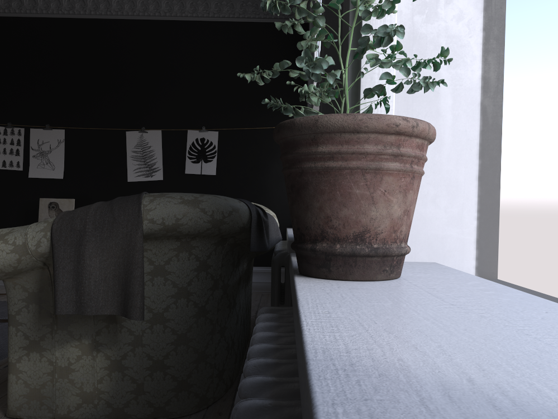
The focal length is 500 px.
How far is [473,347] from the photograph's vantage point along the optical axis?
1.77ft

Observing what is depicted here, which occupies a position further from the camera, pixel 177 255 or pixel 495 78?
pixel 177 255

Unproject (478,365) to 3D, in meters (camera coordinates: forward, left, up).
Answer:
(0.48, -0.19, -0.15)

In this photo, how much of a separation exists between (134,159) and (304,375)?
6.40 metres

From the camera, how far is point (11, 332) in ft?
7.94

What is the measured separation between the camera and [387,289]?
944mm

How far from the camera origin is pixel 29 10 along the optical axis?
6.52m

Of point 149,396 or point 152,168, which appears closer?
point 149,396

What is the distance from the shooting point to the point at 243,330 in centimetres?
343

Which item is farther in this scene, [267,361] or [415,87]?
[415,87]

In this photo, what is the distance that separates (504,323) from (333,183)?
453 millimetres

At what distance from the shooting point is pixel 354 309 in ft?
2.44

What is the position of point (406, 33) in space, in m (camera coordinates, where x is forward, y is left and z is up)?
(1.52, -0.39, 0.54)

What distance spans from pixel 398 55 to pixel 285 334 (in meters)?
0.97

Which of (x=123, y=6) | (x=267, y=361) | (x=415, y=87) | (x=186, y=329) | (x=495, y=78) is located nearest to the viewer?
(x=267, y=361)

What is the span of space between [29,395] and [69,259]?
789 millimetres

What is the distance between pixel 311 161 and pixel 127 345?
69.5 inches

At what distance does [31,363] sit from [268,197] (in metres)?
4.33

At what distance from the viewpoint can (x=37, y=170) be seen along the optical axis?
6.53m

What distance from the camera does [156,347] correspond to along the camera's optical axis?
2433 mm

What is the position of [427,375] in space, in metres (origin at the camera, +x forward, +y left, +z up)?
(0.44, -0.13, -0.15)

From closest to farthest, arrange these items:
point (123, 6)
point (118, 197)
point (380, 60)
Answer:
point (380, 60)
point (118, 197)
point (123, 6)

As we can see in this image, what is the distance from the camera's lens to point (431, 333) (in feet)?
1.97
